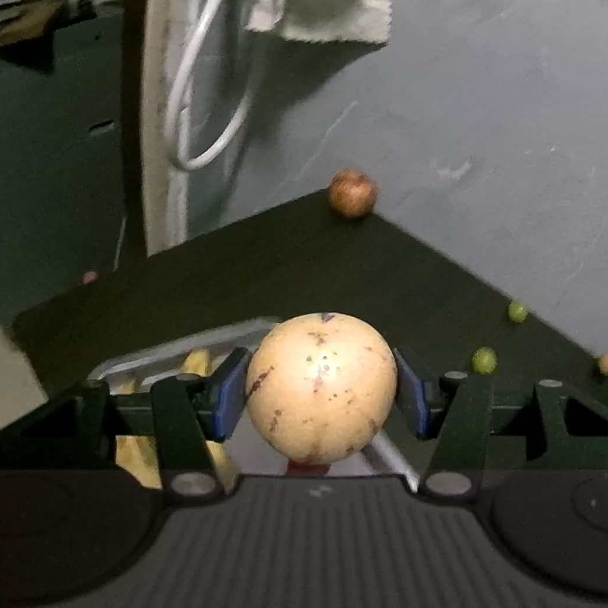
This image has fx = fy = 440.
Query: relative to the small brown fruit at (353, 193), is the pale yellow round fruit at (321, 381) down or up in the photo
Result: down
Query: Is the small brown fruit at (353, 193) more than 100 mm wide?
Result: no
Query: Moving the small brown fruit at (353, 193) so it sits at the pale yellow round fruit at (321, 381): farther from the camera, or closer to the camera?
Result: closer
